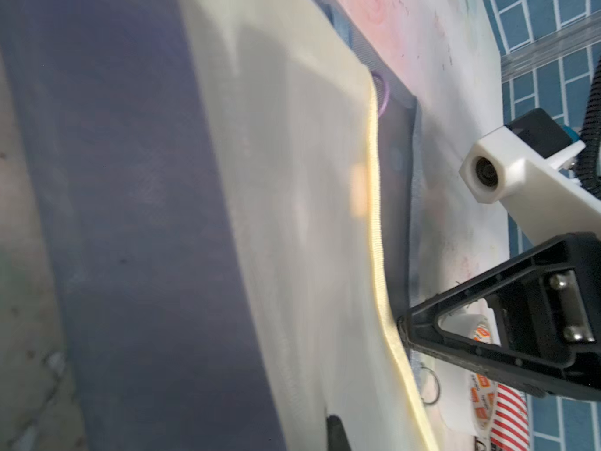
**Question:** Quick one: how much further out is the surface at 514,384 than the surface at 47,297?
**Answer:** Subtracting the depth of the surface at 47,297 from that of the surface at 514,384 gives 5.5 cm.

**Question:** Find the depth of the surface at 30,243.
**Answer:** The distance from the camera to the surface at 30,243 comes out to 7.3 cm.

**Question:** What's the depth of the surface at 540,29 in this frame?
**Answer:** The distance between the lens and the surface at 540,29 is 54.7 cm.

